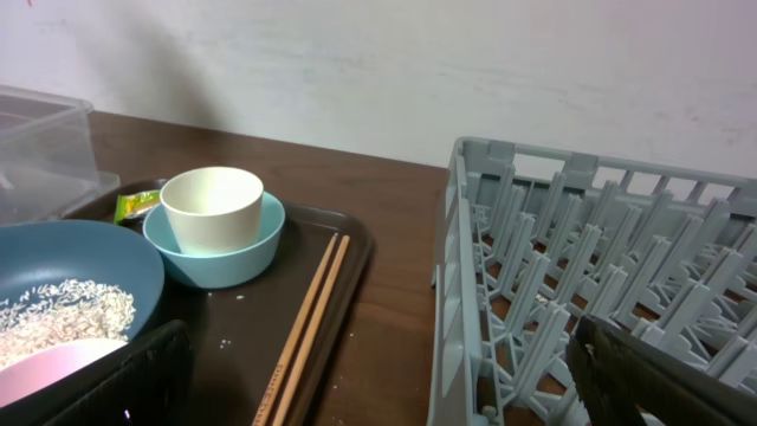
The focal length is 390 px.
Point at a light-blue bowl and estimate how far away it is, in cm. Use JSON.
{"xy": [214, 271], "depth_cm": 30.2}
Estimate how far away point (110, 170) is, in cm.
49.8
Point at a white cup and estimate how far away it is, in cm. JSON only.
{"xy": [211, 197], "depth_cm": 32.9}
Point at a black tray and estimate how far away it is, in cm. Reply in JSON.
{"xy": [251, 320], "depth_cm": 30.6}
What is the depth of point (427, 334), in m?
0.315
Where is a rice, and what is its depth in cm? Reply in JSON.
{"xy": [64, 312], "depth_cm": 28.5}
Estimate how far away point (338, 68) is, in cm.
57.3
